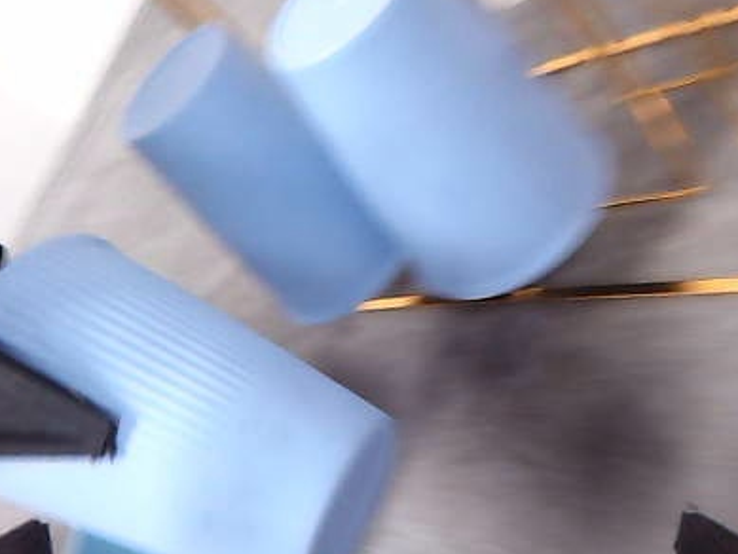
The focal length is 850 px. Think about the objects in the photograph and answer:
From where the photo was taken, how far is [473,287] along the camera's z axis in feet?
0.909

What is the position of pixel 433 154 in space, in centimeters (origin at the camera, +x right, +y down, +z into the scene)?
(1.8, -3.3, 23.6)

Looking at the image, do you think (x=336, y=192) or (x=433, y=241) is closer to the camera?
(x=433, y=241)

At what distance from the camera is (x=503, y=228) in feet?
0.819

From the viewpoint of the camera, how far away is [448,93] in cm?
22.0

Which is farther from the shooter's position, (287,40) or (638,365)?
(638,365)

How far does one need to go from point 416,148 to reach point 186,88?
0.269ft

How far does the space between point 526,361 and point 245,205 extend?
11.7 cm

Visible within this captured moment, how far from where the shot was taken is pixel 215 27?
27.4 centimetres

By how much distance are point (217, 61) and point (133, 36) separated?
30.13 inches

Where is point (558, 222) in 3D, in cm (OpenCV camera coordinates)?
(5.3, -1.5, 24.2)

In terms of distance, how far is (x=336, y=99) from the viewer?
0.758 feet

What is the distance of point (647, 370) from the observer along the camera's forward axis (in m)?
0.275

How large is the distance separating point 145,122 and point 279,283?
7.6 cm

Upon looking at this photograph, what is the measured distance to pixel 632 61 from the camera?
13.78 inches

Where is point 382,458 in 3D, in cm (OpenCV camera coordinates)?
(0.3, 4.4, 20.6)

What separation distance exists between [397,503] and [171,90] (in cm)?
17.3

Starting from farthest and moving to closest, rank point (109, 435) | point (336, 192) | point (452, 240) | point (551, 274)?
1. point (551, 274)
2. point (336, 192)
3. point (452, 240)
4. point (109, 435)

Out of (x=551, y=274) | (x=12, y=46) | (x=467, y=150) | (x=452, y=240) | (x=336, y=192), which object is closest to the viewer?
(x=467, y=150)

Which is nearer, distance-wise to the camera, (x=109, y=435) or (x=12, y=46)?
(x=109, y=435)

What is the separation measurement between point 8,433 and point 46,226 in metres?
0.764

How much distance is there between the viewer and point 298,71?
231 mm

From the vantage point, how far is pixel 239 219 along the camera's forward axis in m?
0.299
